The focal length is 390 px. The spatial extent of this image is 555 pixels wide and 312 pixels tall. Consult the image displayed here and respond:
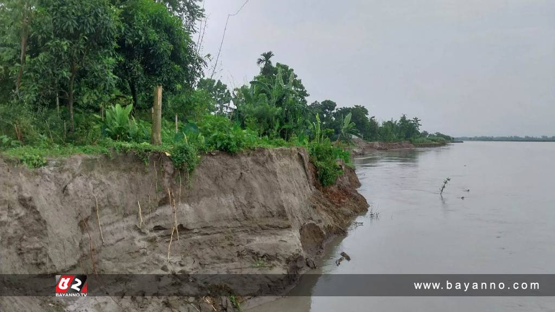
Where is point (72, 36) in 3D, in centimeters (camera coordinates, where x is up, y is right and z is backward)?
(221, -379, -716)

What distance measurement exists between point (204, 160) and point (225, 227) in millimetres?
1253

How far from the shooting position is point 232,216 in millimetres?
6973

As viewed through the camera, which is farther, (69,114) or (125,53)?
(125,53)

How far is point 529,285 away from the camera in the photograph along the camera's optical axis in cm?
748

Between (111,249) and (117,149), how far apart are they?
1495mm

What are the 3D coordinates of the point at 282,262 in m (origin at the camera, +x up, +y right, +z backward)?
(-1.93, 0.09, -7.03)

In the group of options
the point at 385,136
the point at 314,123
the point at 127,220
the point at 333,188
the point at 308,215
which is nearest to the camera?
the point at 127,220

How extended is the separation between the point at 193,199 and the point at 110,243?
4.92ft

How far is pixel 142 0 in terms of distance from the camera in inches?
401

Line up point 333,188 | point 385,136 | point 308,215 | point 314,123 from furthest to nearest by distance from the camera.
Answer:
point 385,136 > point 314,123 > point 333,188 > point 308,215

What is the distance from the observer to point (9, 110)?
6.14 m

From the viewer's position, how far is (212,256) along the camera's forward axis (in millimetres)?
6398

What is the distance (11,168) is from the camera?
491cm

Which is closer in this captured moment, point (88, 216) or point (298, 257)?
point (88, 216)

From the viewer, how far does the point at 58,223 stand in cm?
511

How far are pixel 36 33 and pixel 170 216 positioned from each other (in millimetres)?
4188

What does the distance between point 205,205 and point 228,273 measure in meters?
1.21

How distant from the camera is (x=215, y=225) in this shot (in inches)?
264

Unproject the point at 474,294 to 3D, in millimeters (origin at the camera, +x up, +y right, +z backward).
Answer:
(-2497, 3539, -6961)

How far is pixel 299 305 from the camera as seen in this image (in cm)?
655

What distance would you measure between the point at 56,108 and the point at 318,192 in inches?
272

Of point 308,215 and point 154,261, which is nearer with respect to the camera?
point 154,261
